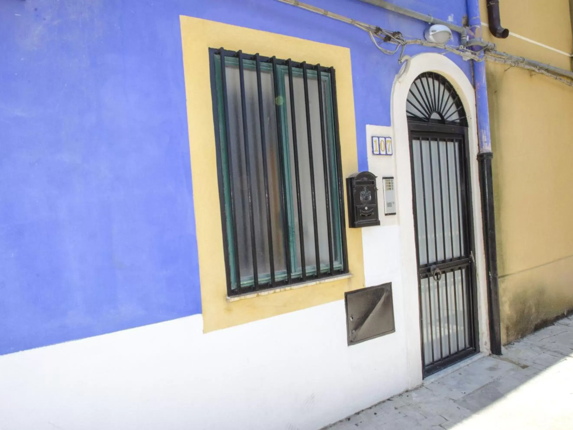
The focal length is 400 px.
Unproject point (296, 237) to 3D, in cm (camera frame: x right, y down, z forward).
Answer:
(8, 20, 346)

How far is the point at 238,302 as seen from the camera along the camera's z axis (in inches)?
120

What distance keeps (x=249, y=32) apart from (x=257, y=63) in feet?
0.87

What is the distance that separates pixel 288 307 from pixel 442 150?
2.82m

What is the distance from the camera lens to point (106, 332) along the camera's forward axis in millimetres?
2490

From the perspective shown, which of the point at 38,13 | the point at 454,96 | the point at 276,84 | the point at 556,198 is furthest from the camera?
the point at 556,198

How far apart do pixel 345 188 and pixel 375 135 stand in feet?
2.26

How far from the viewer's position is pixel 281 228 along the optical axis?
11.1 ft

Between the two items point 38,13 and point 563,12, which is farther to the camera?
point 563,12

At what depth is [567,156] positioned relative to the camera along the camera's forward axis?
21.5ft

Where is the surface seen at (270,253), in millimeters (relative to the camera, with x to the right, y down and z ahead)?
(-126, 312, 3222)

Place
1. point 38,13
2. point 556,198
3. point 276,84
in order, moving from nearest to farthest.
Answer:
point 38,13 → point 276,84 → point 556,198

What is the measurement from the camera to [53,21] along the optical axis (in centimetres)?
238

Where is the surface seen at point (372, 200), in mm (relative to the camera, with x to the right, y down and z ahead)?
(798, -136, 3748)

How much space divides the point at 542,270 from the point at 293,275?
4.39 metres

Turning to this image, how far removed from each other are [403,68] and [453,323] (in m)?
3.00

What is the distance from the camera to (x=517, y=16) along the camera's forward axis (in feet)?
18.9

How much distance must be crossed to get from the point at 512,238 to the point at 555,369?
5.40 feet

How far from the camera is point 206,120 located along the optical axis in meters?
2.94

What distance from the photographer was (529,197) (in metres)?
5.72

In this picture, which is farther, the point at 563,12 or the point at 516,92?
the point at 563,12

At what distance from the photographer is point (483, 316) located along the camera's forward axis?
503 centimetres

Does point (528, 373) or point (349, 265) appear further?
point (528, 373)
